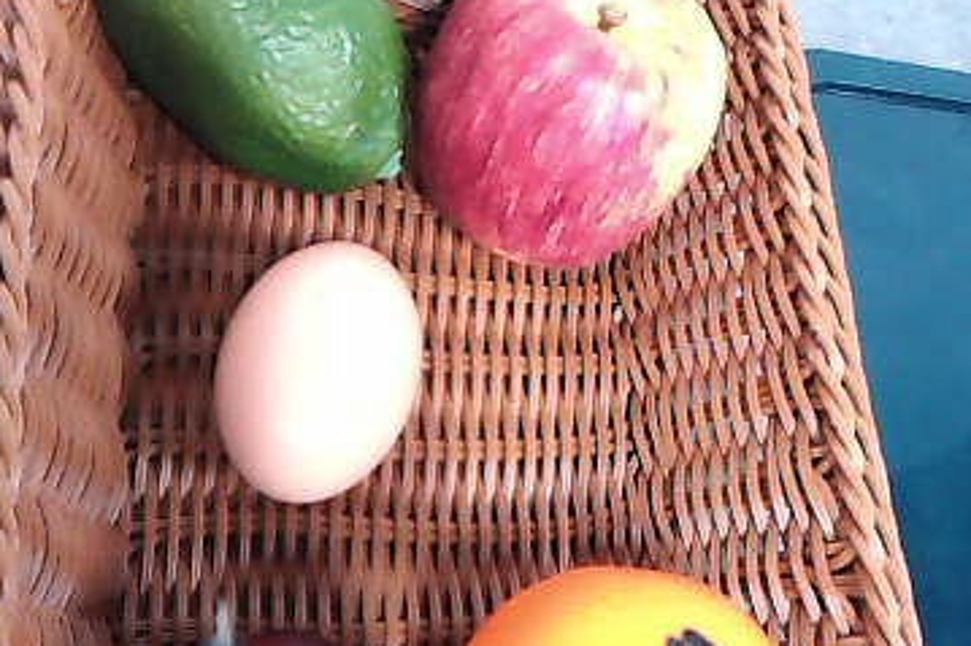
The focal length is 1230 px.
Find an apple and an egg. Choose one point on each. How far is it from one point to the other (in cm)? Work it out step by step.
Apple: at (574, 82), depth: about 26.9 cm
Egg: at (320, 339), depth: about 25.9 cm
Difference in the image plane: about 7.9 cm
Depth difference = 26.9 - 25.9 = 1.0 cm
Total distance = sqrt(difference in the image plane^2 + depth difference^2) = sqrt(7.9^2 + 1.0^2) = 8.0 cm
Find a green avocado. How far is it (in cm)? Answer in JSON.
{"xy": [244, 20], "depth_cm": 26.8}
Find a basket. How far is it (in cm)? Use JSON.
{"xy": [658, 406], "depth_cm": 32.2}
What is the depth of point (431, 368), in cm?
31.2
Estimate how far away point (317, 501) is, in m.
0.290
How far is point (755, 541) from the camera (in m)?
0.292
